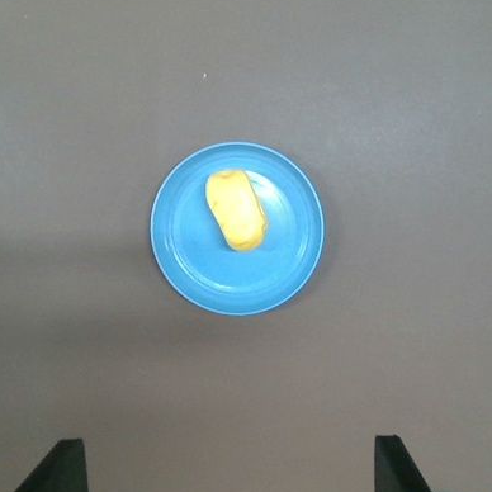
- Under 0.9 m from my fingertips to the plate @ (285, 265)?
- yes
- Under 0.5 m from my fingertips to the potato @ (235, 208)?
- yes
